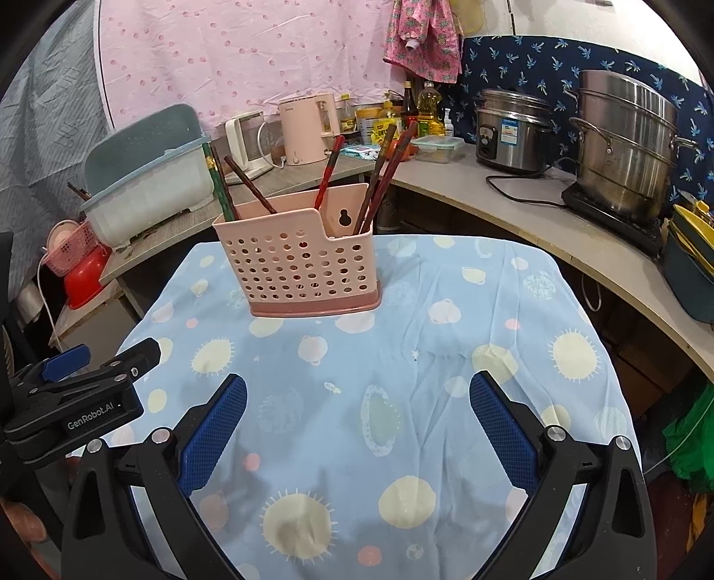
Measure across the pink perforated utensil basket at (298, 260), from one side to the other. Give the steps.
Real span: about 16.0 cm
Edge pixels: (288, 194), (304, 316)
Span in pixels = sqrt((304 - 288)^2 + (316 - 194)^2) = 123 px
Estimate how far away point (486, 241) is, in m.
0.424
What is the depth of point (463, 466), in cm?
19.4
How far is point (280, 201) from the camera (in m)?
0.325
